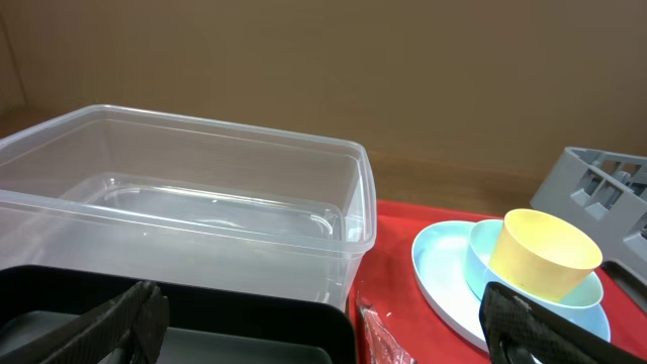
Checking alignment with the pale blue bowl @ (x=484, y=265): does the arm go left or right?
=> right
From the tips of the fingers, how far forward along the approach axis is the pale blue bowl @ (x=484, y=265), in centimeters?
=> 16.6
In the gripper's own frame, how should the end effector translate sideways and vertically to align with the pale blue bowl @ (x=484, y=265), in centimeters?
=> right: 14.8, then down: 12.9
